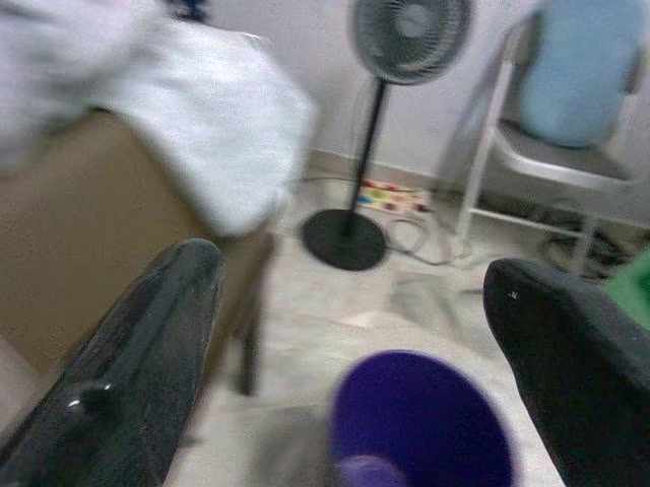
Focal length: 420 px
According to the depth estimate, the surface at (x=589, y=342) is 2.5 inches from the camera.
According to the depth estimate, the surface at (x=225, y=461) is 30.8 inches from the camera.
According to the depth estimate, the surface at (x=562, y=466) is 2.9 inches from the camera.
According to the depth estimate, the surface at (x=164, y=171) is 10.2 inches from the camera.
